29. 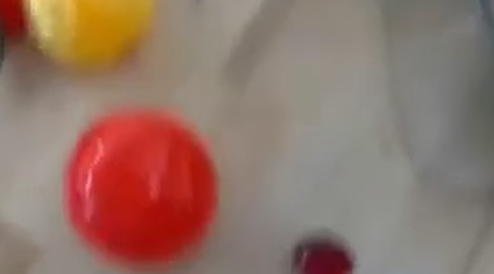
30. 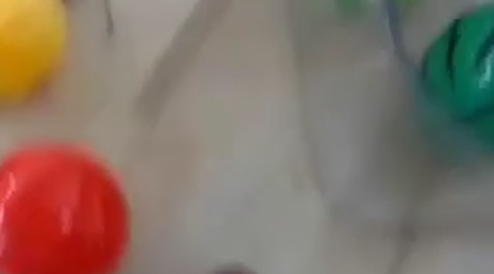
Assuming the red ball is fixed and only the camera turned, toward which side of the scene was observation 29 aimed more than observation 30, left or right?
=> left
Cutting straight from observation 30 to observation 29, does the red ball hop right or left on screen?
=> right
